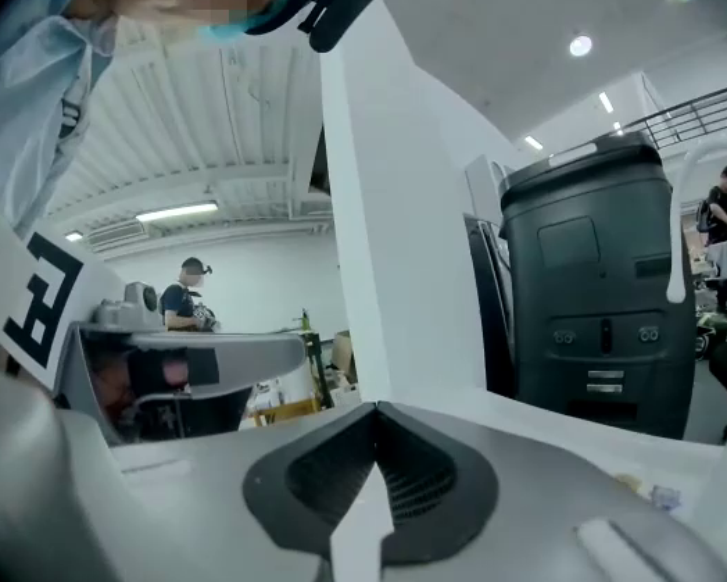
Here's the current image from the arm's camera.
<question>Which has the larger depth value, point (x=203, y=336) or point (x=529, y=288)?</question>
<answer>Point (x=529, y=288).</answer>
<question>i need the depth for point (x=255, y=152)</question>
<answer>Roughly 80.3 inches.</answer>
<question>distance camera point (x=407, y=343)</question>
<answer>Roughly 13.3 inches.</answer>
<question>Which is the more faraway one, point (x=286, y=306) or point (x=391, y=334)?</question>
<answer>Point (x=286, y=306).</answer>
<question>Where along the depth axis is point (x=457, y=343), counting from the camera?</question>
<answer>Roughly 14.7 inches.</answer>
